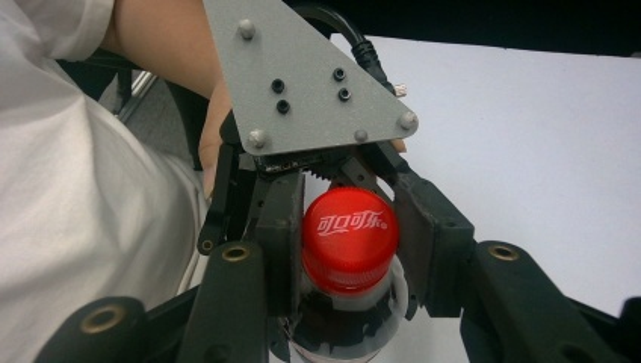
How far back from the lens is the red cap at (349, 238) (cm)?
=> 9.4 centimetres
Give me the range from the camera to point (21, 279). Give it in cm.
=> 20.9 centimetres
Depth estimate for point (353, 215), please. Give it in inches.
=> 4.0 inches
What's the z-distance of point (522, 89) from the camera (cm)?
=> 41.9 centimetres
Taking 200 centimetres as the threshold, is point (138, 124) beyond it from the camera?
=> No
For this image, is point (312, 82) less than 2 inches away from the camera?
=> No
